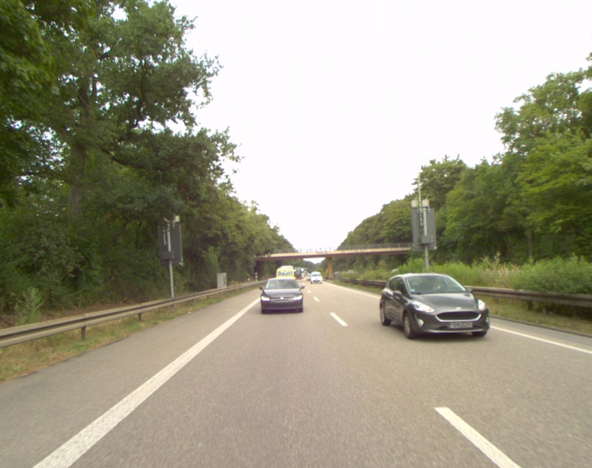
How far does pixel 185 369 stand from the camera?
24.4ft

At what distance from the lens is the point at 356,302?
2137cm

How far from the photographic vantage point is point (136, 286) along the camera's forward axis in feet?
72.2

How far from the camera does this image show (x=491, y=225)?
49.1m

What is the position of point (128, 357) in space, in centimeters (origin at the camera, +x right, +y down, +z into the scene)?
(-364, 267, 869)

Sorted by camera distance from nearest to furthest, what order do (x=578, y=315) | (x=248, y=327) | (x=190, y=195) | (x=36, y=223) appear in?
(x=578, y=315) < (x=248, y=327) < (x=36, y=223) < (x=190, y=195)

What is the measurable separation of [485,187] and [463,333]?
36713mm

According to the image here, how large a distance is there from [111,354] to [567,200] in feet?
121

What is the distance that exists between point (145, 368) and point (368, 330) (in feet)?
20.6

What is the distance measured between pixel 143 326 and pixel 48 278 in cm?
428

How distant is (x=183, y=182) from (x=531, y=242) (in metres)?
35.6

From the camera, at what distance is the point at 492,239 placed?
5497 centimetres

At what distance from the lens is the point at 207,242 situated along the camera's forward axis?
116ft

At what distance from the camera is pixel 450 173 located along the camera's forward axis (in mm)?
78021

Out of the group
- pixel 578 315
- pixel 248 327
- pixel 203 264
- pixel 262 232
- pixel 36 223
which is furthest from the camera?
pixel 262 232

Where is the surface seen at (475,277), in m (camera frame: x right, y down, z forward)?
(7.03, 1.75, 16.50)

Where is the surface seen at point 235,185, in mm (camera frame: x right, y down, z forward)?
(-6047, -4618, 41338)

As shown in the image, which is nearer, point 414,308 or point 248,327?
point 414,308

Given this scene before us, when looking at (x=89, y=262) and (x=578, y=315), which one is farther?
(x=89, y=262)

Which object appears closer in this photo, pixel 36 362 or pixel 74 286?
pixel 36 362

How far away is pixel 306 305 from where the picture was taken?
20111 mm

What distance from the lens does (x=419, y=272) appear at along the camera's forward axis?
1021 inches

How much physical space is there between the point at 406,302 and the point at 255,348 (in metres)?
4.08
